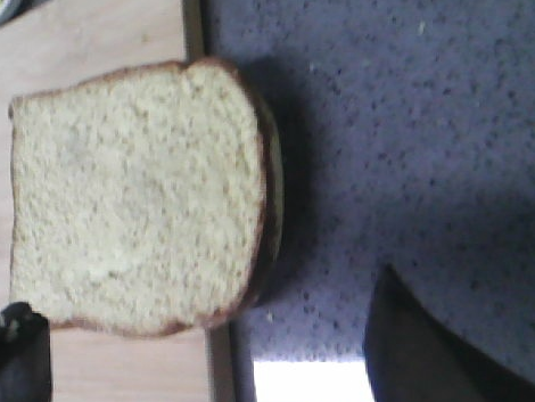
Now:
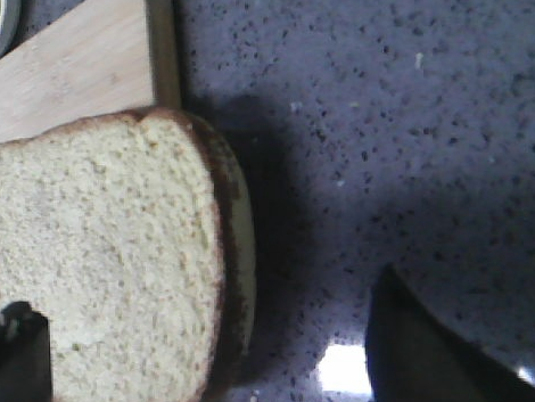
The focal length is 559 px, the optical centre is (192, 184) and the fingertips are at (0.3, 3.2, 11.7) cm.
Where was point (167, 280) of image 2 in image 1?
[211, 203]
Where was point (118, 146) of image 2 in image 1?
[162, 91]
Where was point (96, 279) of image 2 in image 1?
[136, 211]
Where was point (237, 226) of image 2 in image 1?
[273, 156]
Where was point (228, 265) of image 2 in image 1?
[268, 188]
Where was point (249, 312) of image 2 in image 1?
[279, 230]
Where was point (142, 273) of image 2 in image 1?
[186, 201]
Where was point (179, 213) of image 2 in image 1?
[223, 146]
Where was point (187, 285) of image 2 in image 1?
[230, 206]
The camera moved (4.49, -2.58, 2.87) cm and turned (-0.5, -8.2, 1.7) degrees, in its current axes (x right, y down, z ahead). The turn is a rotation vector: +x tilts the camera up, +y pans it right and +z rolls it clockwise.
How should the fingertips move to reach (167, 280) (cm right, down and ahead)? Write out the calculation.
Match in image 1: (211, 203)
Lens distortion: small
Corrected for the turn = (211, 203) rotated by (0.5, 8.2, -1.7) degrees = (293, 197)
Parallax in x = 293 - 167 = 126 px
Pixels from centre = 293 - 192 = 101 px
Depth = (focal length · move right - pixels from centre · move ahead) / parallax = (559 · 4.49 - 101 · 2.87) / 126 = (2509.91 - 289.87) / 126 = 2220.04 / 126 = 17.6 cm
Right of the camera = (x - centre x) · depth / focal length = (167 - 192) · 17.6 / 559 = -0.8 cm
Down from the camera = (y - centre y) · depth / focal length = (280 - 184) · 17.6 / 559 = 3.0 cm
From the fingertips = (right, down, depth) - fingertips = (-0.8, 3.0, 17.6) - (0.3, 3.2, 11.7) = (-1.1, -0.2, 5.9) cm
If I closed now, would that point be between the fingertips? no
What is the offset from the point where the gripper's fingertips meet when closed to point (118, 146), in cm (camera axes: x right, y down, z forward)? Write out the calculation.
Match in image 1: (162, 91)
Lens distortion: small
Corrected for the turn = (162, 91) rotated by (0.5, 8.2, -1.7) degrees = (239, 86)
Parallax in x = 239 - 118 = 121 px
Pixels from centre = 239 - 192 = 47 px
Depth = (focal length · move right - pixels from centre · move ahead) / parallax = (559 · 4.49 - 47 · 2.87) / 121 = (2509.91 - 134.89) / 121 = 2375.02 / 121 = 19.6 cm
Right of the camera = (x - centre x) · depth / focal length = (118 - 192) · 19.6 / 559 = -2.6 cm
Down from the camera = (y - centre y) · depth / focal length = (146 - 184) · 19.6 / 559 = -1.3 cm
From the fingertips = (right, down, depth) - fingertips = (-2.6, -1.3, 19.6) - (0.3, 3.2, 11.7) = (-2.9, -4.5, 7.9) cm
If I closed now, would that point be between the fingertips? no
